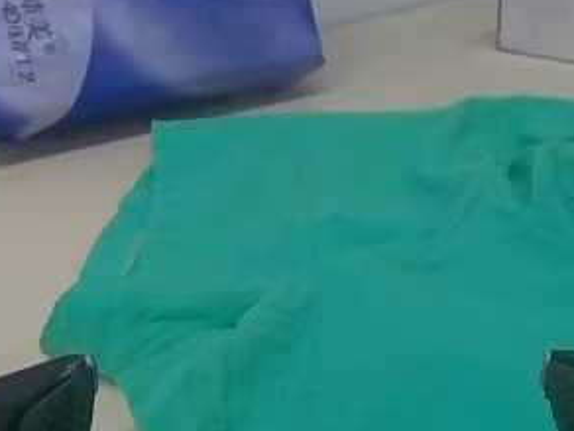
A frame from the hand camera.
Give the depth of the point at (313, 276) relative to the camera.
Around 0.298 meters.
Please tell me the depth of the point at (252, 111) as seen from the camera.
Its depth is about 0.553 meters.
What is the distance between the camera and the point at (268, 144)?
Approximately 0.447 meters.
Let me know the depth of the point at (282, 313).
Its depth is about 0.273 meters.
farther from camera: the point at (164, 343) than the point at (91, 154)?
no
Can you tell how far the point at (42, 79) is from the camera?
Its depth is about 0.498 meters.
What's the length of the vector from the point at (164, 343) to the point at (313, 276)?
It's about 0.063 meters.
